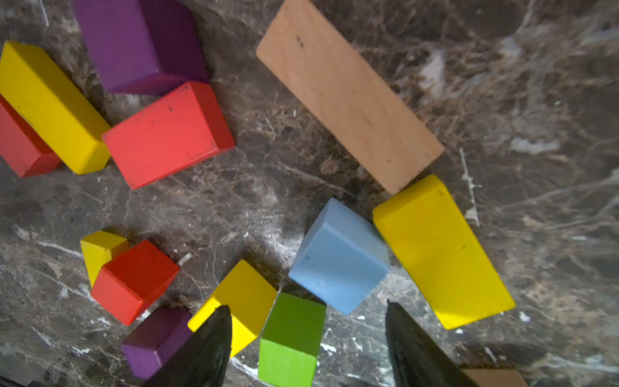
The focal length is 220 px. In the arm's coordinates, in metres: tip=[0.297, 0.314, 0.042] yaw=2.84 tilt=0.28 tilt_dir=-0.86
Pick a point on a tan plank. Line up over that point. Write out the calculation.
Tan plank: at (348, 94)
Going straight down, the gripper lands at: (322, 270)
Error right in the picture ≈ 0.010 m
Error up in the picture ≈ 0.085 m
Picture right, in the arm's axes = (cos(yaw), sin(yaw)) = (cos(2.84), sin(2.84)) = (-0.955, 0.297)
Picture up, in the arm's axes = (-sin(yaw), cos(yaw)) = (-0.297, -0.955)
Move = error right × picture right + error up × picture up = 0.010 × (-0.955, 0.297) + 0.085 × (-0.297, -0.955) = (-0.035, -0.078) m
Goal = tip + move = (0.297, 0.314) + (-0.035, -0.078) = (0.262, 0.236) m
Length of the move = √((-0.035)² + (-0.078)²) = 0.085 m
Already lined up (within 0.02 m)? 0.085 ≥ 0.02, so no
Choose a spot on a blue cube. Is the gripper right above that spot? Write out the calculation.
Blue cube: at (338, 258)
Going straight down, the gripper lands at: (322, 270)
Error right in the picture ≈ 0.011 m
Error up in the picture ≈ 0.030 m
Picture right, in the arm's axes = (cos(yaw), sin(yaw)) = (cos(2.84), sin(2.84)) = (-0.955, 0.297)
Picture up, in the arm's axes = (-sin(yaw), cos(yaw)) = (-0.297, -0.955)
Move = error right × picture right + error up × picture up = 0.011 × (-0.955, 0.297) + 0.030 × (-0.297, -0.955) = (-0.019, -0.025) m
Goal = tip + move = (0.297, 0.314) + (-0.019, -0.025) = (0.278, 0.289) m
Length of the move = √((-0.019)² + (-0.025)²) = 0.031 m
Lined up (within 0.02 m)? 0.031 ≥ 0.02, so no
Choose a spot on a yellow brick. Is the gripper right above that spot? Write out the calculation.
Yellow brick: at (441, 251)
Going straight down, the gripper lands at: (322, 270)
Error right in the picture ≈ 0.052 m
Error up in the picture ≈ 0.030 m
Picture right, in the arm's axes = (cos(yaw), sin(yaw)) = (cos(2.84), sin(2.84)) = (-0.955, 0.297)
Picture up, in the arm's axes = (-sin(yaw), cos(yaw)) = (-0.297, -0.955)
Move = error right × picture right + error up × picture up = 0.052 × (-0.955, 0.297) + 0.030 × (-0.297, -0.955) = (-0.059, -0.013) m
Goal = tip + move = (0.297, 0.314) + (-0.059, -0.013) = (0.238, 0.301) m
Length of the move = √((-0.059)² + (-0.013)²) = 0.060 m
Lined up (within 0.02 m)? 0.060 ≥ 0.02, so no
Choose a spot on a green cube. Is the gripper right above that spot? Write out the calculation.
Green cube: at (291, 334)
Going straight down, the gripper lands at: (322, 270)
Error right in the picture ≈ -0.011 m
Error up in the picture ≈ -0.021 m
Picture right, in the arm's axes = (cos(yaw), sin(yaw)) = (cos(2.84), sin(2.84)) = (-0.955, 0.297)
Picture up, in the arm's axes = (-sin(yaw), cos(yaw)) = (-0.297, -0.955)
Move = error right × picture right + error up × picture up = -0.011 × (-0.955, 0.297) + (-0.021) × (-0.297, -0.955) = (0.017, 0.017) m
Goal = tip + move = (0.297, 0.314) + (0.017, 0.017) = (0.314, 0.331) m
Length of the move = √(0.017² + 0.017²) = 0.024 m
Lined up (within 0.02 m)? 0.024 ≥ 0.02, so no
